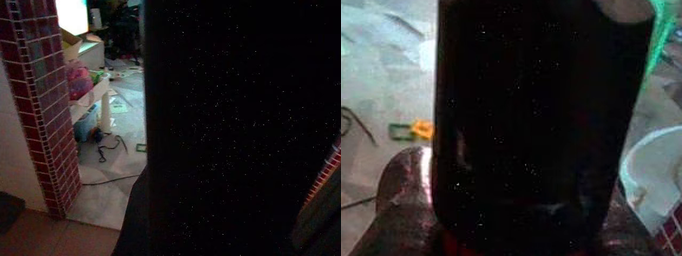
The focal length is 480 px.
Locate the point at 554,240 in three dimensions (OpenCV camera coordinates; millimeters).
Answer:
(5, 14, 61)

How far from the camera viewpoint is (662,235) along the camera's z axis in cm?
117.7

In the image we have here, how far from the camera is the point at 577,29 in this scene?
62 mm

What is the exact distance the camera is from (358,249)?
0.215 ft

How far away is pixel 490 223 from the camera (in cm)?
6.0

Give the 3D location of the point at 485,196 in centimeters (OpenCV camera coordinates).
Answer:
(-0.3, 0.9, 5.9)

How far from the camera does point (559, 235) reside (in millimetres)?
61

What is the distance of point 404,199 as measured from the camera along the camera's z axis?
0.07 m

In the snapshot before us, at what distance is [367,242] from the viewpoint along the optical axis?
0.209ft

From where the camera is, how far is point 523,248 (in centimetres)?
6.1

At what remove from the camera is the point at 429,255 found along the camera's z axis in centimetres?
5.9
